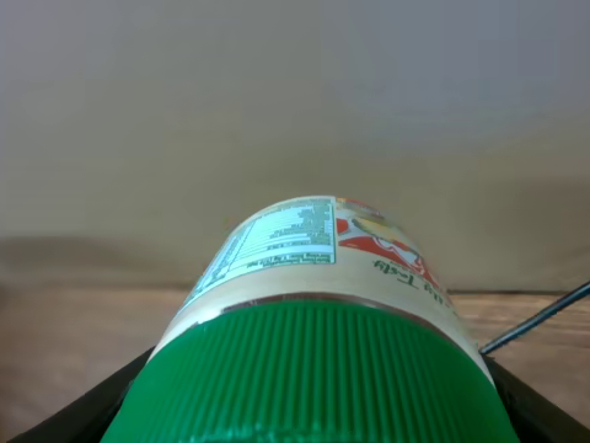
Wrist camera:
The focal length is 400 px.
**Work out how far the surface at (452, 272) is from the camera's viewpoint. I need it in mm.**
260 millimeters

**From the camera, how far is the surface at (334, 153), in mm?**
204 millimeters

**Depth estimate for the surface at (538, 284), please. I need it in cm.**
24.2 centimeters

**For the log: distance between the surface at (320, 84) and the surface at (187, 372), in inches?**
5.6 inches

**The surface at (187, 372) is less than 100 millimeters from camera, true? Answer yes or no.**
Yes

